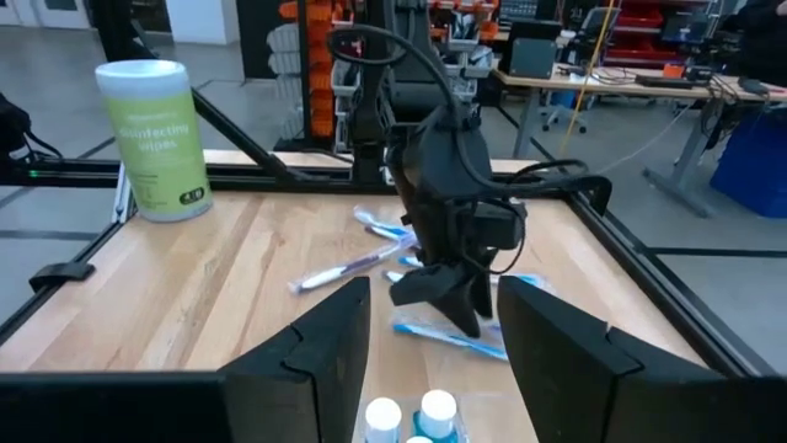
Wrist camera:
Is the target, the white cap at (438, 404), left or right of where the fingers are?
right

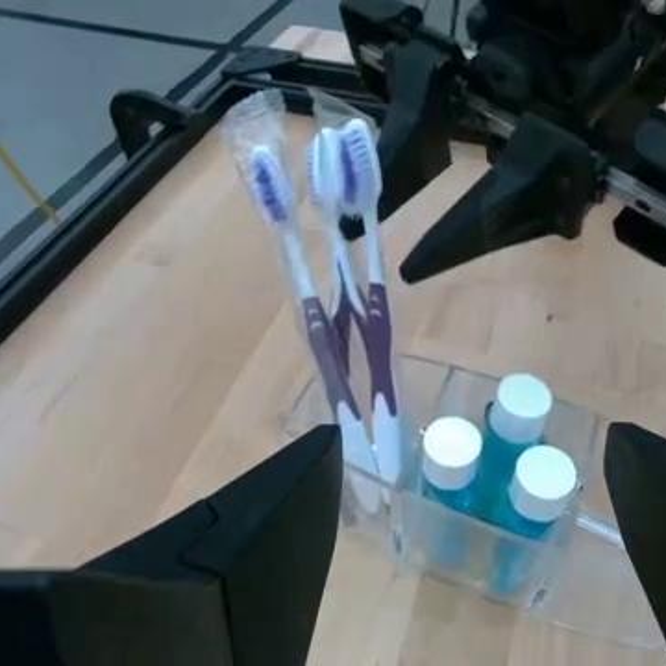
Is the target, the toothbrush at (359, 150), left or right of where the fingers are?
left

